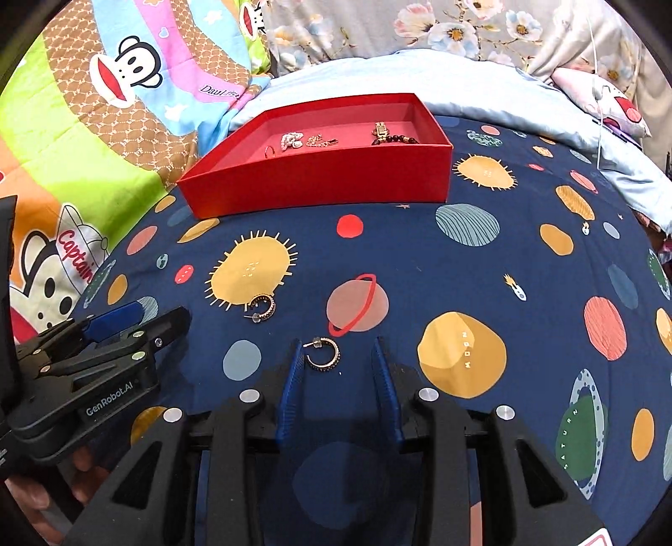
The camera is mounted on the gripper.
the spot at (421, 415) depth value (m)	0.070
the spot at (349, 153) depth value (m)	0.168
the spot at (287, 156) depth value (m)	0.175
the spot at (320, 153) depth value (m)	0.170
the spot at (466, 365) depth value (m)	0.113
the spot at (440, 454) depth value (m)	0.051
